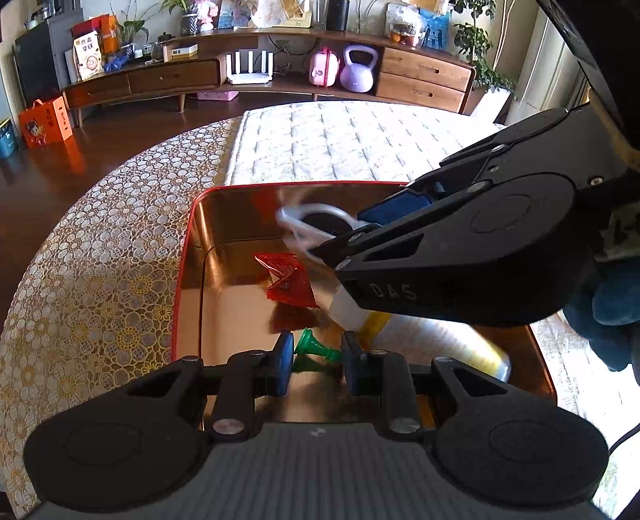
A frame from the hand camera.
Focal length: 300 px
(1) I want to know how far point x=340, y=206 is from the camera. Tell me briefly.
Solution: Close to 0.210 m.
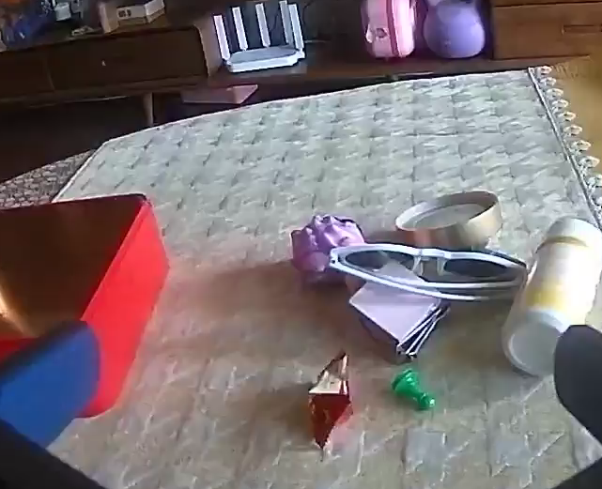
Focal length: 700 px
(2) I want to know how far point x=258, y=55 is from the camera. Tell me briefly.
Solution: Close to 2.075 m.
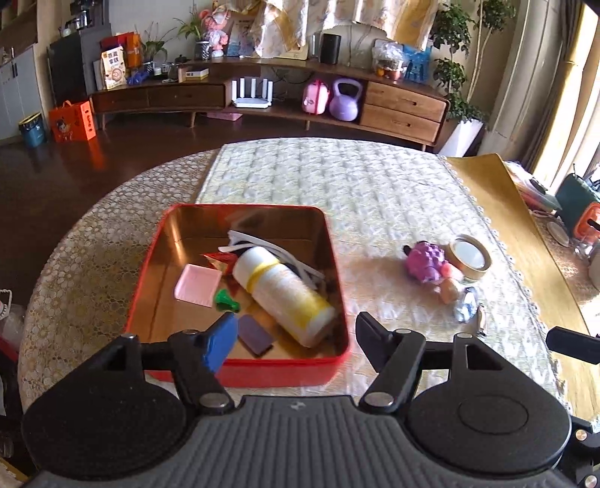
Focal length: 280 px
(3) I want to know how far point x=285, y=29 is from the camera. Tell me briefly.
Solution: Close to 1.343 m.
